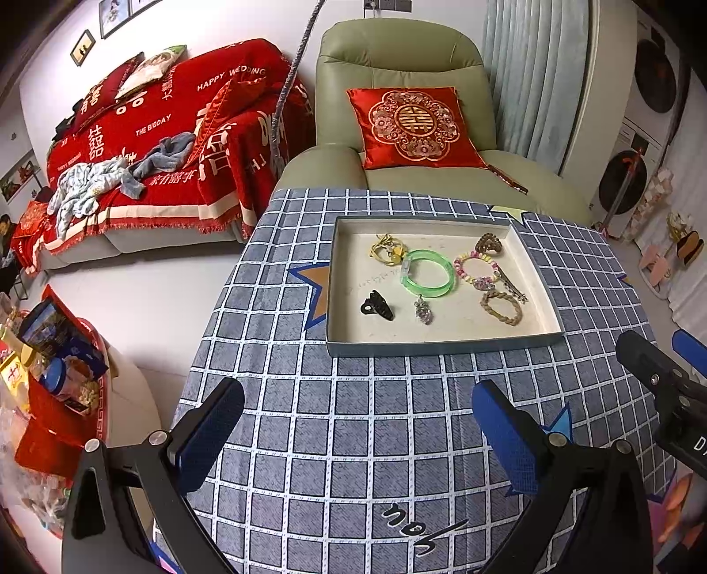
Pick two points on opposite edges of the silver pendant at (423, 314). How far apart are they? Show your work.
Physical size ≈ 3.4 cm
Edges: (417, 298), (428, 324)
Apparent size = √((428 - 417)² + (324 - 298)²) = 28 px
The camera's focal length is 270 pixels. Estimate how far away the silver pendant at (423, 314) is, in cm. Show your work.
Depth = focal length × physical size / apparent size = 270 × 3.4 / 28 = 32.8 cm
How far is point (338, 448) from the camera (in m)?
0.237
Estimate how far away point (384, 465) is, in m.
0.225
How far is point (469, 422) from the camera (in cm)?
24.6
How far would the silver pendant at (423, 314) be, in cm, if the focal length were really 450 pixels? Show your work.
Depth = focal length × physical size / apparent size = 450 × 3.4 / 28 = 54.6 cm
